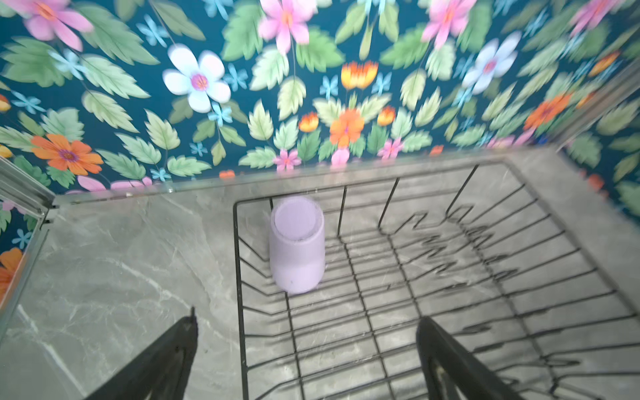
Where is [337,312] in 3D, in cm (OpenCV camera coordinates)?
(4.7, 15.8, 34.2)

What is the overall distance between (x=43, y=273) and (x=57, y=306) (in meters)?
0.065

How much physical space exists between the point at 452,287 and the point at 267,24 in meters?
0.464

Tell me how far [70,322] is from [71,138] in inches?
10.37

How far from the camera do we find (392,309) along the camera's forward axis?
349mm

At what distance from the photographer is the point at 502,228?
0.436m

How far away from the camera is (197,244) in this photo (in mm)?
387

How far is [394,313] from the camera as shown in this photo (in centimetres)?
34.7

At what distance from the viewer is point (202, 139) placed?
40.7 centimetres

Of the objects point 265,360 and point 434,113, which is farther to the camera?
point 434,113

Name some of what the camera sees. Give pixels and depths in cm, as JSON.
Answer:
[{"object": "lilac tumbler", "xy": [298, 249], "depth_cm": 24.0}]

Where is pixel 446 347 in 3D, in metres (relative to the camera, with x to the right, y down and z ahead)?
(0.047, 0.046, 0.075)

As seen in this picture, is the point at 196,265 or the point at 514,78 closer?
the point at 196,265

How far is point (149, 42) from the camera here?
0.922 feet

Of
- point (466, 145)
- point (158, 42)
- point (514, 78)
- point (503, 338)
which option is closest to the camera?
point (158, 42)

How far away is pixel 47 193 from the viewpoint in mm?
429

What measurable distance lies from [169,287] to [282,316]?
183 mm

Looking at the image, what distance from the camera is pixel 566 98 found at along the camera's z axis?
49.9 cm
